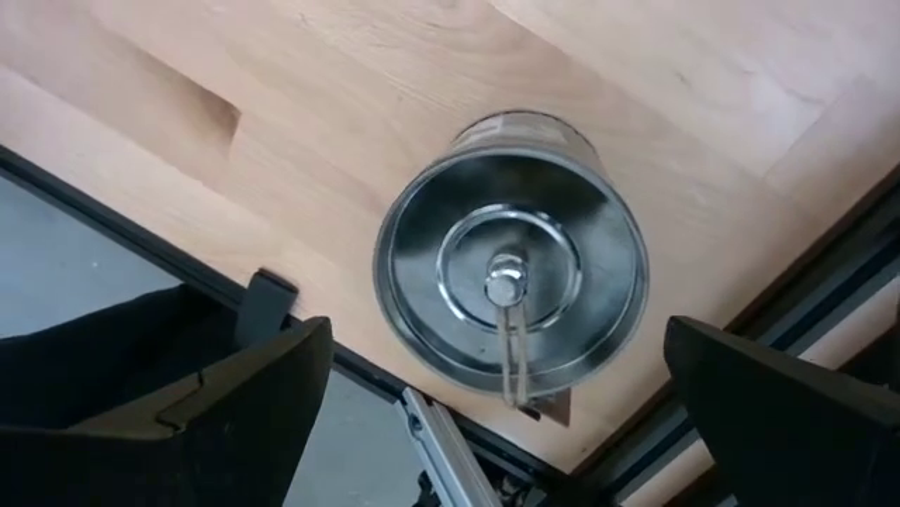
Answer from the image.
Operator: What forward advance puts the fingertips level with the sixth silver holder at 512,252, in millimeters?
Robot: Roughly 16 mm.
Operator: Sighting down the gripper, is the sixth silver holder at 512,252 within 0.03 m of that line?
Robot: Yes
